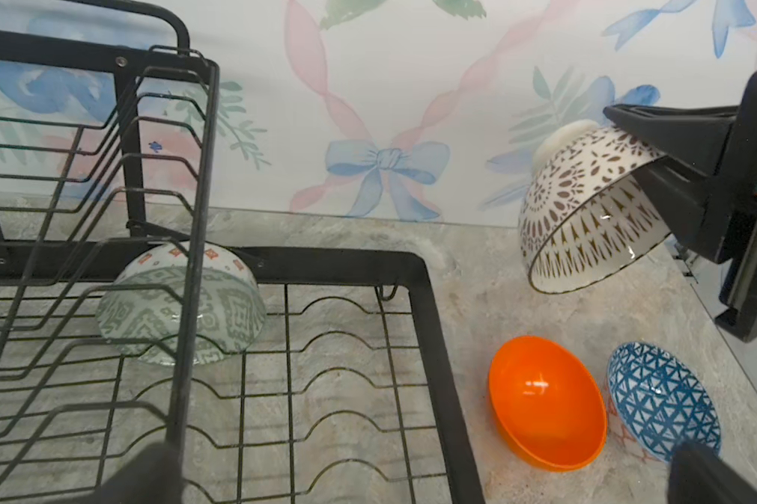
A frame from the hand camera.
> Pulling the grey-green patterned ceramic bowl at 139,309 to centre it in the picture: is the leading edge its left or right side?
Right
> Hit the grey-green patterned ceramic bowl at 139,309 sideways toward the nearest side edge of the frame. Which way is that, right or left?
Left
